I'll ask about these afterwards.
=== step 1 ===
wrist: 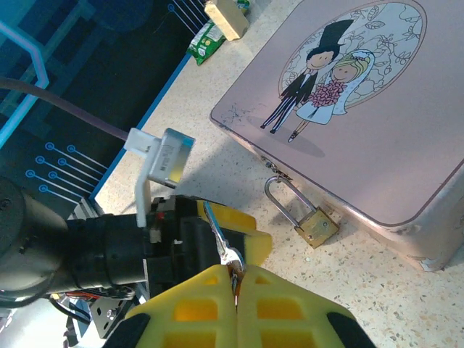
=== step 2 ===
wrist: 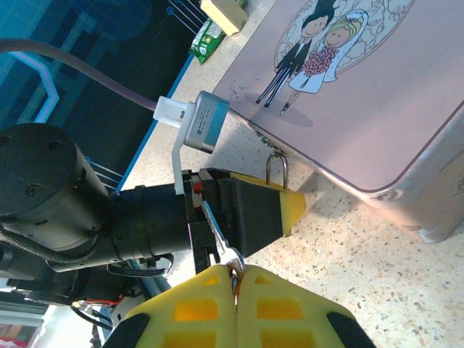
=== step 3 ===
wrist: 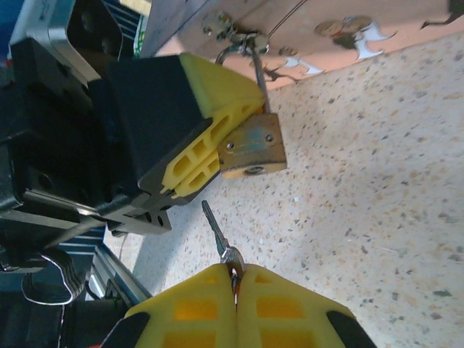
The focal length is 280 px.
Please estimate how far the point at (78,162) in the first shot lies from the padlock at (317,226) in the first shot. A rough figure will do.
25 inches
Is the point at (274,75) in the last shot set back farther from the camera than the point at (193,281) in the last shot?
Yes
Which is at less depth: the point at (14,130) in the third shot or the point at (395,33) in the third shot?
The point at (14,130) in the third shot
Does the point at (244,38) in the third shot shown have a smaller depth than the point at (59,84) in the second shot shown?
Yes
